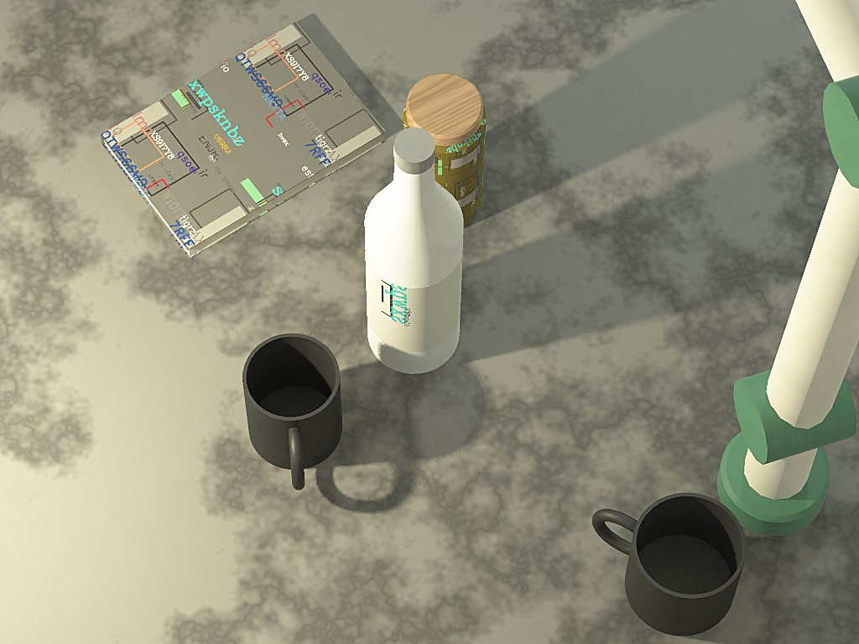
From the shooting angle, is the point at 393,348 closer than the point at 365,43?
Yes

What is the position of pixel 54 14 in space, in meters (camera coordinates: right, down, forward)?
(-0.330, -0.271, 2.358)

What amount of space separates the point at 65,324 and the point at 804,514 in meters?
0.625

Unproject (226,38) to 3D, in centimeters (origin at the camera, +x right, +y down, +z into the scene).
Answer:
(-17.8, -24.9, 234.9)

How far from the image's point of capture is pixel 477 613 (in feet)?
6.903

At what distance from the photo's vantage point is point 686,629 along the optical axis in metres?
2.083

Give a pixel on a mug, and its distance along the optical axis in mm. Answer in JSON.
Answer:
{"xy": [293, 402], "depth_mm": 2182}

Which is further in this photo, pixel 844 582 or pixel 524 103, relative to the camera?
pixel 524 103

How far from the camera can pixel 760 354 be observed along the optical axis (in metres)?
2.210

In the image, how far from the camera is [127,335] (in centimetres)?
221.4

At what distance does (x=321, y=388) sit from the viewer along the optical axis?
2177 millimetres

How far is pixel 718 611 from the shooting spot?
81.61 inches

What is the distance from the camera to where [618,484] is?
2.156 m

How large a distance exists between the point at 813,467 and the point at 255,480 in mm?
446

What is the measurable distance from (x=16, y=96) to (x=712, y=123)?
60.3 cm

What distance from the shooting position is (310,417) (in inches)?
81.85

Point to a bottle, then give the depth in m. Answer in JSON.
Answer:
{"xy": [413, 262], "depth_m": 2.032}

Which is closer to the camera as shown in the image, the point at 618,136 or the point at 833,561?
the point at 833,561

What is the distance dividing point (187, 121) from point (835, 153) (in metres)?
0.795
